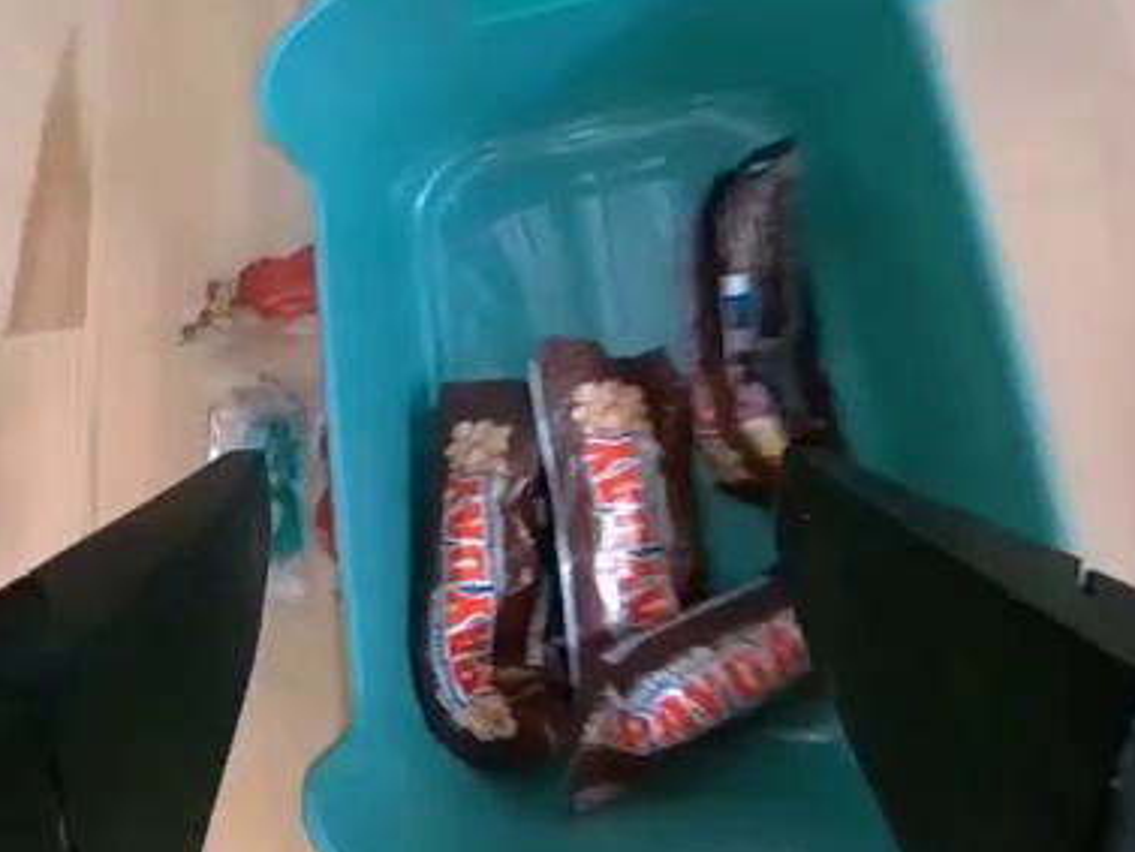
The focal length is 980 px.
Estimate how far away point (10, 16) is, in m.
0.366
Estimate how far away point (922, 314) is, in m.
0.207
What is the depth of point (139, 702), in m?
0.071
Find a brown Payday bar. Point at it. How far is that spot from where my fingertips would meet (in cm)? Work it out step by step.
Where the fingertips would meet: at (538, 489), depth ≈ 10.9 cm
Brown Payday bar: at (715, 663), depth ≈ 21.4 cm
Forward = object depth - fingertip depth = 21.4 - 10.9 = 10.5 cm
Right of the fingertips ≈ 4.9 cm
Down from the fingertips ≈ 5.6 cm
Distance = √(forward² + right² + down²) = √(10.5² + 4.9² + 5.6²) = 12.9 cm
